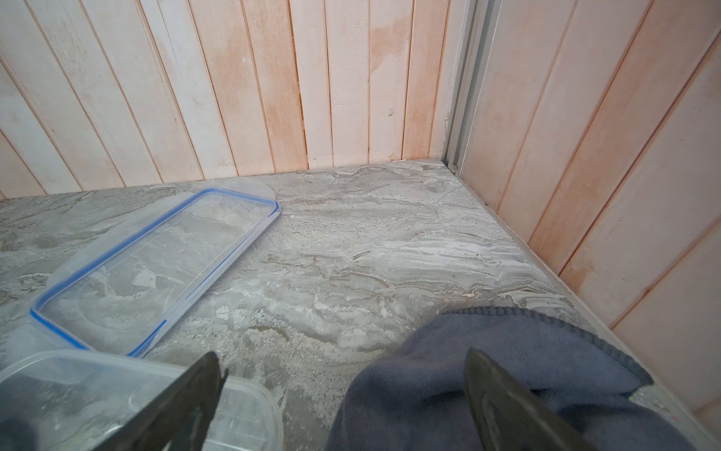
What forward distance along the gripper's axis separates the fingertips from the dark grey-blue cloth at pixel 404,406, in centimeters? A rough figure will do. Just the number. 2
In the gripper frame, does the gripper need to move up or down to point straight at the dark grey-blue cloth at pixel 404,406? down
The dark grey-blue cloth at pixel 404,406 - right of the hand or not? Yep.
